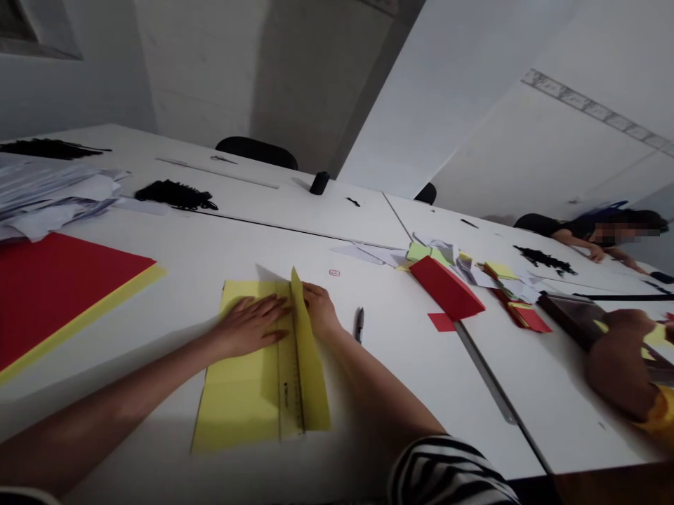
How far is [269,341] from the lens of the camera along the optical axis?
0.339 metres

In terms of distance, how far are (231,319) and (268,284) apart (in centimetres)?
12.1

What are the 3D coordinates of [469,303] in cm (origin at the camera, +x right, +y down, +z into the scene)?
(33.0, 17.1, 57.4)

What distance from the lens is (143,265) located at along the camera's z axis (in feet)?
1.268

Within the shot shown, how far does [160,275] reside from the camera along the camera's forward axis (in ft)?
1.237

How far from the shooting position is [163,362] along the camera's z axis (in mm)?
258

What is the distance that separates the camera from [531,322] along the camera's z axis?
653 millimetres

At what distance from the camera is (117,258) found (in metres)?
0.379

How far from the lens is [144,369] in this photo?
0.810ft

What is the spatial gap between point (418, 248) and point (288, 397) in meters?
0.653

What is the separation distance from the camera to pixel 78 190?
35.5 cm

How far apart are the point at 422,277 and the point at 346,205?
46.9 centimetres

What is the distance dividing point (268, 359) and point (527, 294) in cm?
80.4

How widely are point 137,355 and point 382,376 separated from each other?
1.038 feet

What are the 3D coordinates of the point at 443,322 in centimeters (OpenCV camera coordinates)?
(24.8, 21.8, 53.6)

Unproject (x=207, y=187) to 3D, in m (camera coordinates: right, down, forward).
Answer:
(-0.384, -0.254, 0.633)

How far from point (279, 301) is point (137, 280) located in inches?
9.43

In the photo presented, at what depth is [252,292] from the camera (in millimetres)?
417
